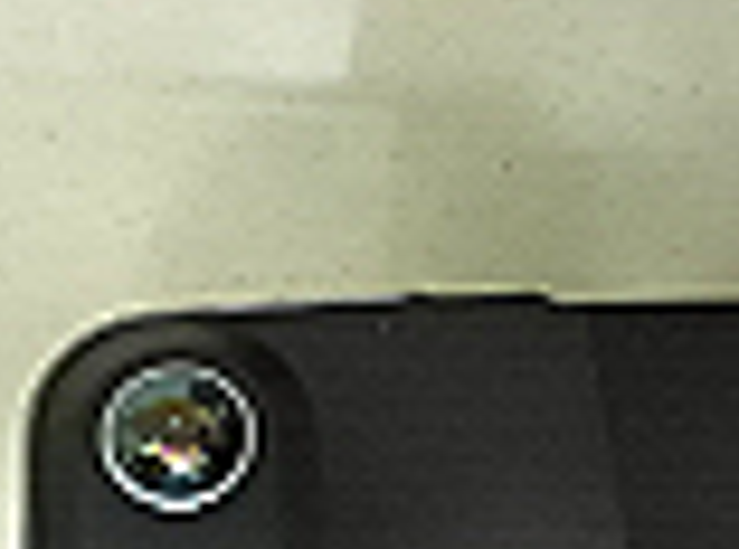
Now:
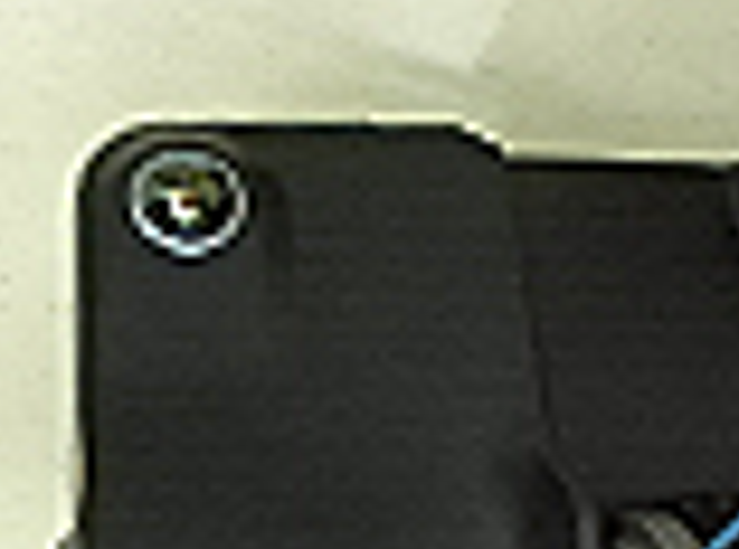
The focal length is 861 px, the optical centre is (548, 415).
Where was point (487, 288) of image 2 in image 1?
[575, 511]
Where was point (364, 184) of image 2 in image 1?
[410, 379]
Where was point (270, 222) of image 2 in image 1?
[289, 446]
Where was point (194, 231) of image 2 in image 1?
[188, 475]
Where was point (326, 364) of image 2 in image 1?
out of view
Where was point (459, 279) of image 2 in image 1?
[538, 501]
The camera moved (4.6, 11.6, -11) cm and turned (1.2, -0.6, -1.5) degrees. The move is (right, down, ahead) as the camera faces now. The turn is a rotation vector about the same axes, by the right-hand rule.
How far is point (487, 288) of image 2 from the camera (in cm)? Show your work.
In image 1: (575, 511)
Lens distortion: small
With the camera's turn undone = (575, 511) rotated by (-1.2, 0.6, 1.5) degrees = (581, 530)
Shift in y = 530 - 288 = 242 px
Pixels from centre = 530 - 415 = 115 px
Depth = (focal length * move down - pixels from centre * move ahead) / shift = (861 * 11.6 - 115 * (-11)) / 242 = (9987.6 - (-1265)) / 242 = 11252.6 / 242 = 46.5 cm
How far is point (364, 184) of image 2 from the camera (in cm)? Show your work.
In image 1: (410, 379)
Lens distortion: small
With the camera's turn undone = (410, 379) rotated by (-1.2, 0.6, 1.5) degrees = (420, 394)
Shift in y = 394 - 184 = 210 px
Pixels from centre = 394 - 415 = -21 px
Depth = (focal length * move down - pixels from centre * move ahead) / shift = (861 * 11.6 - (-21) * (-11)) / 210 = (9987.6 - 231) / 210 = 9756.6 / 210 = 46.5 cm
